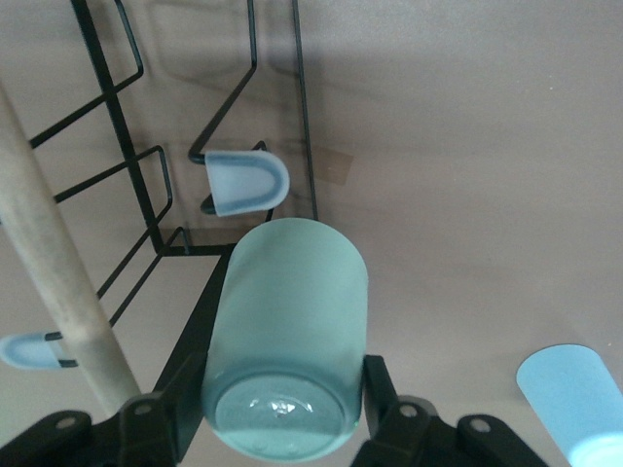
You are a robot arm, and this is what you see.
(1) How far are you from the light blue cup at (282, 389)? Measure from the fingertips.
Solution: About 1.7 in.
